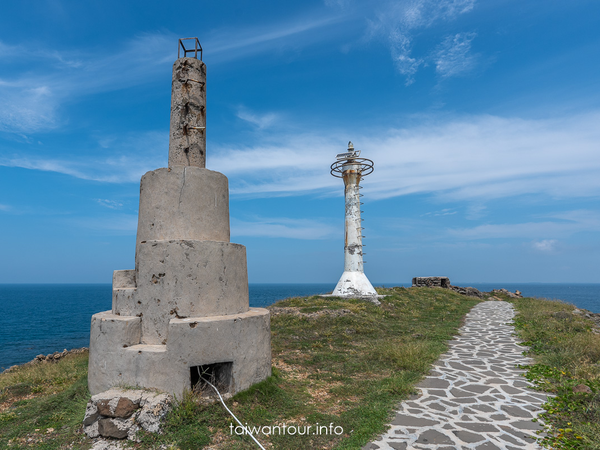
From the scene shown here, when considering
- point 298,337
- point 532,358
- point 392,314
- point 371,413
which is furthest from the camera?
point 392,314

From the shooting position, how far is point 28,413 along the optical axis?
18.2 feet

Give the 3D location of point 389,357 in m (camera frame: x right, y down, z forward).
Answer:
(2.16, 3.21, 8.77)

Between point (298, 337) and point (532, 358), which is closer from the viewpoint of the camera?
point (532, 358)

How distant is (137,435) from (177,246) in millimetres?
2607

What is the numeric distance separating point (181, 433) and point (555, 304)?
72.4ft

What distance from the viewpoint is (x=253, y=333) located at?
591 cm

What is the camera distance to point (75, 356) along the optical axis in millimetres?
12622

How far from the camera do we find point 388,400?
6172 millimetres

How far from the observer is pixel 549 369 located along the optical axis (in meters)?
7.76

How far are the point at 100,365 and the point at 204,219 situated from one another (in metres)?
2.78

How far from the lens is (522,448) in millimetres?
4566

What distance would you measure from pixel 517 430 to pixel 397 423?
161 centimetres

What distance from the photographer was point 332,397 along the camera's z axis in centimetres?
655

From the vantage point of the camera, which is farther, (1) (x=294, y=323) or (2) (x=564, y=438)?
(1) (x=294, y=323)

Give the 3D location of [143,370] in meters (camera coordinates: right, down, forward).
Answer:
(-2.30, 2.13, 5.17)

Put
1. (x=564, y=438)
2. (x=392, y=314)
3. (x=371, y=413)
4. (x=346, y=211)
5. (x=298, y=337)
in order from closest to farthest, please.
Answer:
1. (x=564, y=438)
2. (x=371, y=413)
3. (x=298, y=337)
4. (x=392, y=314)
5. (x=346, y=211)

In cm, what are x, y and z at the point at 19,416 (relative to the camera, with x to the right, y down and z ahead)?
(-440, 301, 548)

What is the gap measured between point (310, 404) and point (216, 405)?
1729 millimetres

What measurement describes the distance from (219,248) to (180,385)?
6.89 feet

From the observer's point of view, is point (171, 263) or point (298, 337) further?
point (298, 337)

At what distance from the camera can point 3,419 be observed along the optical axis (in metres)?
5.35

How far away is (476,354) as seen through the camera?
959 cm
